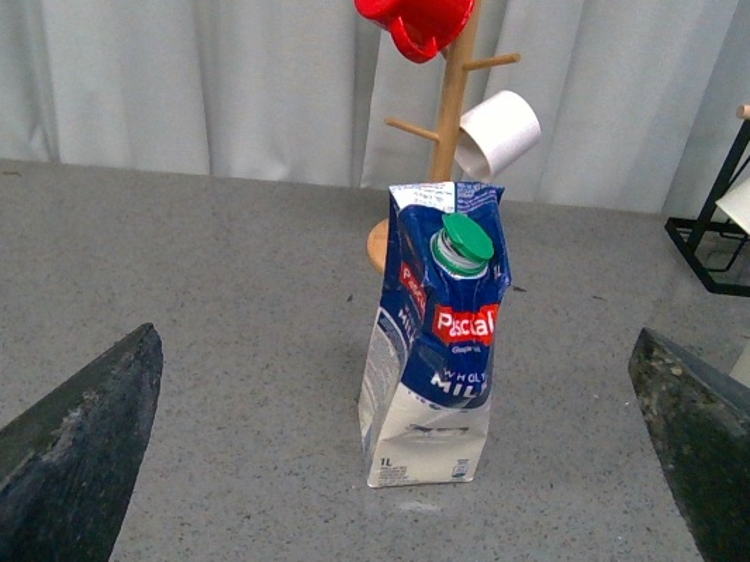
Q: Depth estimate for the cup seen at (501, 128), please. [centimeters] Digits only.
A: 52.2
Q: Is the breadth of the cup seen at (501, 128) smaller than 20 cm? Yes or no?
A: Yes
